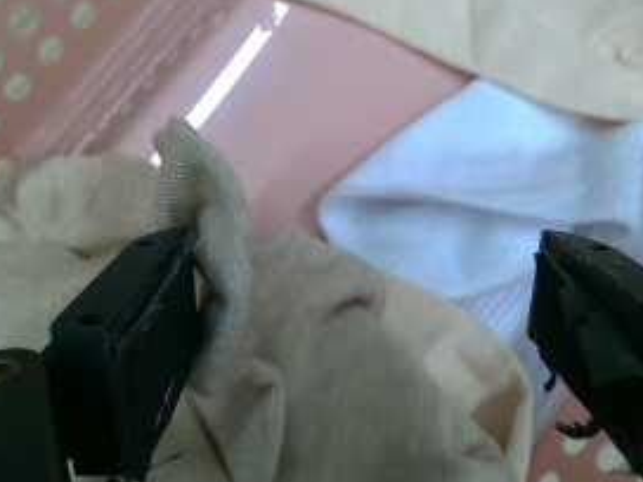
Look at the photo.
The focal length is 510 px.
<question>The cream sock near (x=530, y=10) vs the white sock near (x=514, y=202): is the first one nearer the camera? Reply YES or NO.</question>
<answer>NO</answer>
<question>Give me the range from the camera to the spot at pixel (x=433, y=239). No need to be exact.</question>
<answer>Approx. 16 cm</answer>
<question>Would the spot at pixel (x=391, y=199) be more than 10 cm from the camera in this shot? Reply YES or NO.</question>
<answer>YES</answer>
